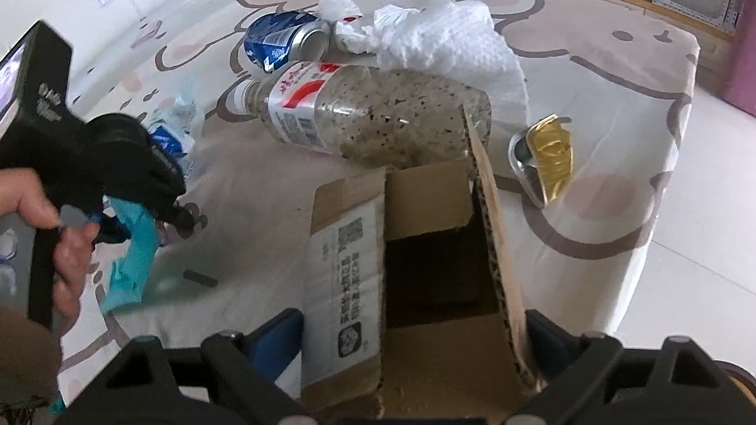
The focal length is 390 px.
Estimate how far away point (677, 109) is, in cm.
27.0
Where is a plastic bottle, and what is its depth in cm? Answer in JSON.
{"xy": [370, 116], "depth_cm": 23.4}
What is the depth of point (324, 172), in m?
0.290
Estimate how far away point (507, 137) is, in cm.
25.7
